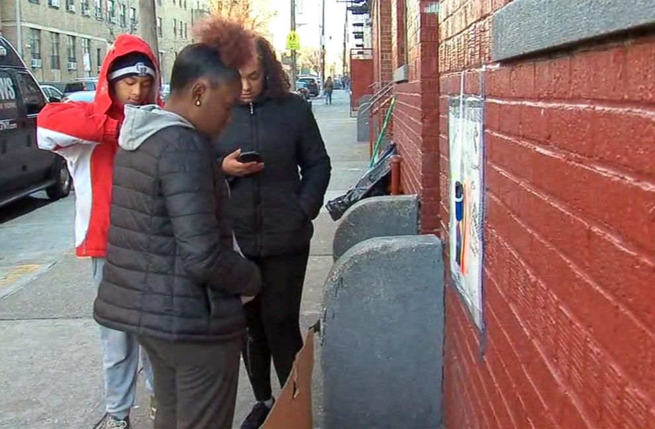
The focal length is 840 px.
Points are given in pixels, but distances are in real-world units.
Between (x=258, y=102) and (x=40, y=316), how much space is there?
3.28 metres

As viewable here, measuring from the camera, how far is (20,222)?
35.2 ft

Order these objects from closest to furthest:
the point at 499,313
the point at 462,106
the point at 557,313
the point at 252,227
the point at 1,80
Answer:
1. the point at 557,313
2. the point at 499,313
3. the point at 462,106
4. the point at 252,227
5. the point at 1,80

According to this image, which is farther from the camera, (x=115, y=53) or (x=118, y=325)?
(x=115, y=53)

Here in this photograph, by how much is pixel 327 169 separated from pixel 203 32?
123 cm

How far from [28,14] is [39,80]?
10.6 ft

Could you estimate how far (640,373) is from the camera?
1.34 metres

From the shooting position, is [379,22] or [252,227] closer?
[252,227]

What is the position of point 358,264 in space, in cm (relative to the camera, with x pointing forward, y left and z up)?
(379, -14, -23)

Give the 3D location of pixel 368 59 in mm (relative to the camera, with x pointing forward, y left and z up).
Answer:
(25328, -1228, 4703)

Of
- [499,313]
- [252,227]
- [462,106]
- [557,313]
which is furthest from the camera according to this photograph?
[252,227]

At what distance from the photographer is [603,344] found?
1531mm

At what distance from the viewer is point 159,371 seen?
2854mm

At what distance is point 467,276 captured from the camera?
3.07 meters

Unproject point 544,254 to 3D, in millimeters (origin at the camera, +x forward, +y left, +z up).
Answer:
(1940, -503, -93)

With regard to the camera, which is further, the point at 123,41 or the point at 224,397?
the point at 123,41

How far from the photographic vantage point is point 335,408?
3.95 metres

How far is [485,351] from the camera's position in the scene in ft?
8.94

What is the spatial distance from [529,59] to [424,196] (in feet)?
7.68

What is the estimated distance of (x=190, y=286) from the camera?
262 centimetres

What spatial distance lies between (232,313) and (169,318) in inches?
8.6

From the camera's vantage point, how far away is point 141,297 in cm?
266

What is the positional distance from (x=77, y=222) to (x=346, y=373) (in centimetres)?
140
